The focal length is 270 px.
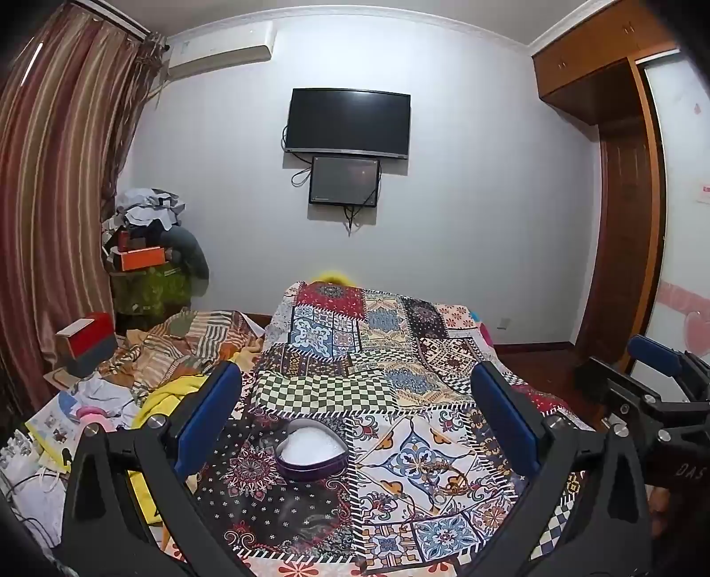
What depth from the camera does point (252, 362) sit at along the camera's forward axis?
66.9 centimetres

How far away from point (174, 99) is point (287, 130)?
3.492ft

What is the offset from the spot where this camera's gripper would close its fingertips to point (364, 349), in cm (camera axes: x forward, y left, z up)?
(63.8, -2.3, -14.6)

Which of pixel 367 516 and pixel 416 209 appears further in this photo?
pixel 416 209

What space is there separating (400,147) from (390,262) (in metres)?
0.707

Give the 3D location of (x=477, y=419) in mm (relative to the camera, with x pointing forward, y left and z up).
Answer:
(401, -211, -233)

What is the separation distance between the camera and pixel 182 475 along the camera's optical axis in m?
0.053

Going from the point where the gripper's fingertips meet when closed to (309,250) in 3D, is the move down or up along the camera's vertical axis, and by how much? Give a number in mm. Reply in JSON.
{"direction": "up", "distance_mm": 252}

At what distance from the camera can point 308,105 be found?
136.4 cm

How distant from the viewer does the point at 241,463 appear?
0.289m

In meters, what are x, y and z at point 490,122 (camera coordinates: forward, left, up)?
(1.441, -0.907, 1.104)

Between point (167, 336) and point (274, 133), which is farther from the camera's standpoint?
point (274, 133)

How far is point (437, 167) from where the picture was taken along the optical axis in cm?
152.6

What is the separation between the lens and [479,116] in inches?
56.38

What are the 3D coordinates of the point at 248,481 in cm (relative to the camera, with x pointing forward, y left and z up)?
(26.3, 13.7, -25.1)

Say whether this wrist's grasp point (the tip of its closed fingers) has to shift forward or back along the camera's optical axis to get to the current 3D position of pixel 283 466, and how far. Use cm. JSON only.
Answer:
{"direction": "forward", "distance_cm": 15.2}

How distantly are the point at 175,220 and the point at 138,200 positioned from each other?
11.73 inches

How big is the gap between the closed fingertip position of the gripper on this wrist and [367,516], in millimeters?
258

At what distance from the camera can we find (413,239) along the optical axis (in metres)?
1.639

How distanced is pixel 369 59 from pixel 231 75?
95.6 centimetres

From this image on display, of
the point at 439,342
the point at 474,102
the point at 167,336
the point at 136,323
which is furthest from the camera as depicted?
the point at 474,102

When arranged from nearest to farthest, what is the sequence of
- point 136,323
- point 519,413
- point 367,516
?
1. point 519,413
2. point 367,516
3. point 136,323

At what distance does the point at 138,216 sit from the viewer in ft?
3.906

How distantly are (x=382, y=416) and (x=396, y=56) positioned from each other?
1.979 m

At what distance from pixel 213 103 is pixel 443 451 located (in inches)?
84.31

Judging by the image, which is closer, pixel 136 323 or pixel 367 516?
pixel 367 516

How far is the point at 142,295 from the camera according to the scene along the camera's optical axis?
4.004 feet
